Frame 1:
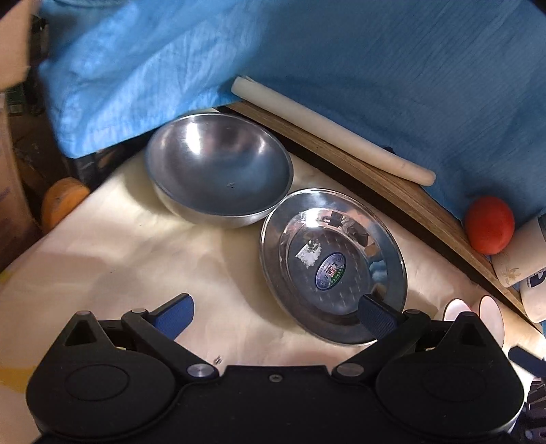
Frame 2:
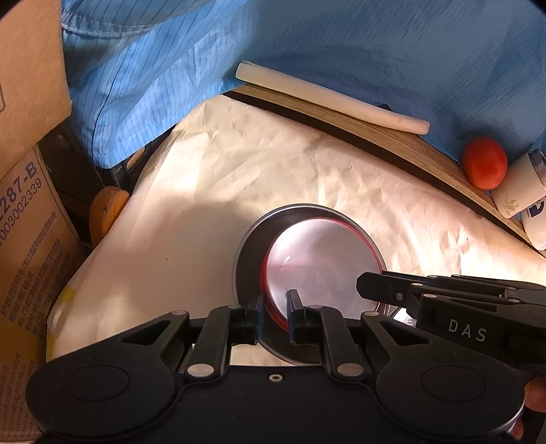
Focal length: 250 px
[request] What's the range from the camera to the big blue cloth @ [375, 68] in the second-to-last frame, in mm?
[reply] It's 201 mm away.
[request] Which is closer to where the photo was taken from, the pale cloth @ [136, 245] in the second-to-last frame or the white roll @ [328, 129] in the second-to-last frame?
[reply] The pale cloth is in front.
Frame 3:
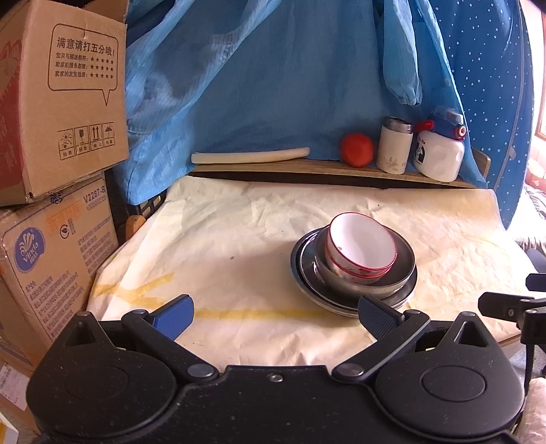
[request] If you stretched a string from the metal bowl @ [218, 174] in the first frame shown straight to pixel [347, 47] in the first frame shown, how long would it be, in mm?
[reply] approx 176 mm
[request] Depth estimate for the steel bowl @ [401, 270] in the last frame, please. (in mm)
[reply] It's about 273 mm away.
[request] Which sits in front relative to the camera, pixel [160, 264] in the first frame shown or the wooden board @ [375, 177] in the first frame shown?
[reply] Pixel [160, 264] in the first frame shown is closest.
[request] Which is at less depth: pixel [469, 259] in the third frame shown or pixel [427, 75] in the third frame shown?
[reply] pixel [469, 259] in the third frame shown
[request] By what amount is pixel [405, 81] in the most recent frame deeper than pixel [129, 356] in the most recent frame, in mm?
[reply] Just about 276 mm.
